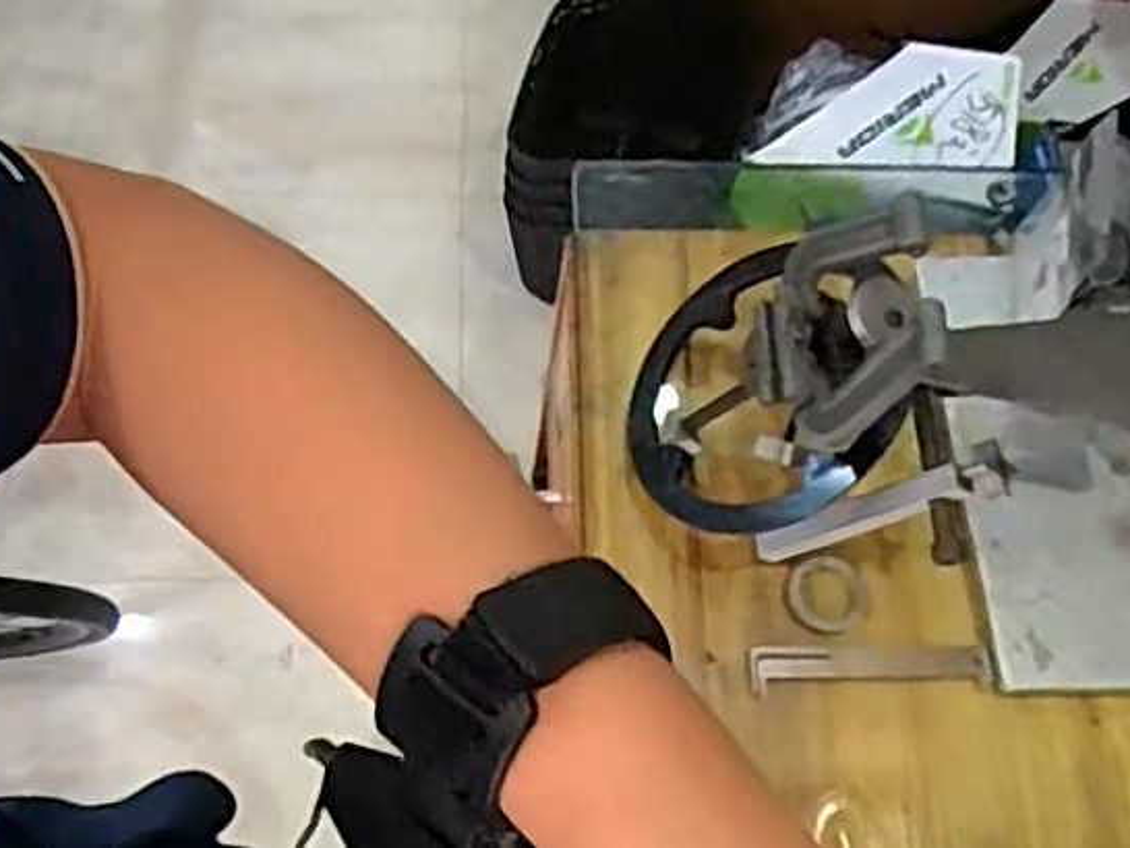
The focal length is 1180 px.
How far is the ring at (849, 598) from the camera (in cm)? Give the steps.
Edges: (783, 595), (869, 595)
Actual span ≈ 5.0 cm
Apparent span = 869 − 783 = 86 px
Distance from the camera = focal length × actual span ÷ apparent span = 1180 × 5.0 ÷ 86 = 68.6 cm
